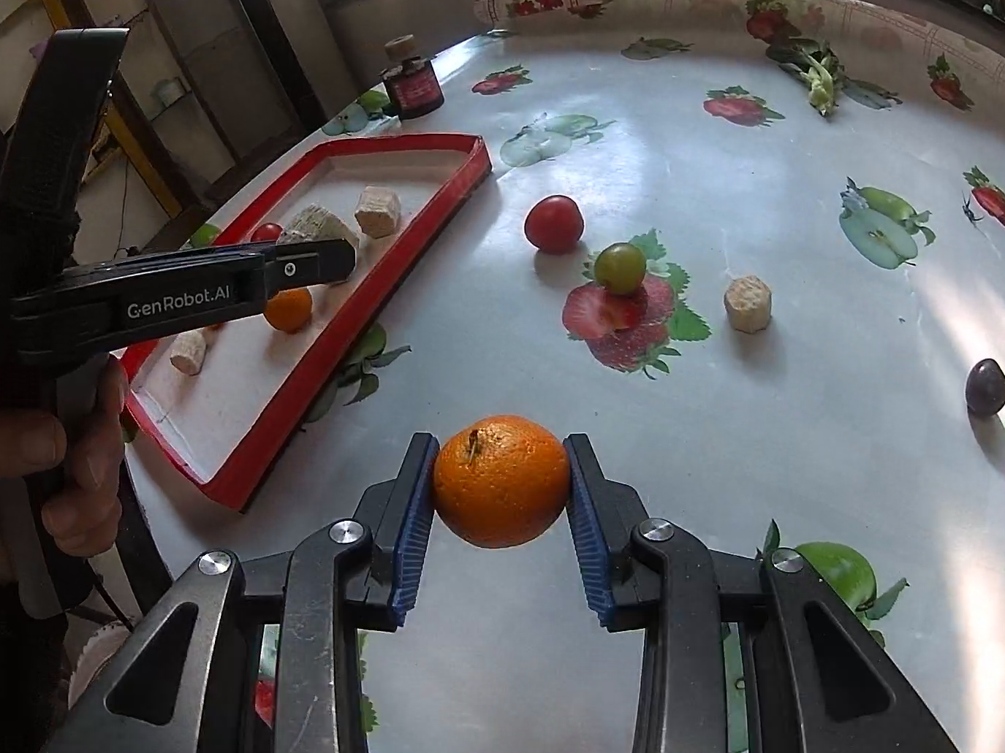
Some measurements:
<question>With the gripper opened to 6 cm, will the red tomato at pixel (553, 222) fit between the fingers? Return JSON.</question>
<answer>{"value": true}</answer>
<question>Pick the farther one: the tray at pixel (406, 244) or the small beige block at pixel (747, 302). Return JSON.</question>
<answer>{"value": "tray"}</answer>
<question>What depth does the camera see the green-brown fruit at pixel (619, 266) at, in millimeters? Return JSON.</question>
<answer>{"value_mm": 215}</answer>
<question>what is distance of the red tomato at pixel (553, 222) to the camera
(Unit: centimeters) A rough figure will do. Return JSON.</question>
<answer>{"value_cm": 24}</answer>
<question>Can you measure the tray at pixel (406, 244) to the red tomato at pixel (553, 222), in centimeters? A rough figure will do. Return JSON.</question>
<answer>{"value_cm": 9}</answer>
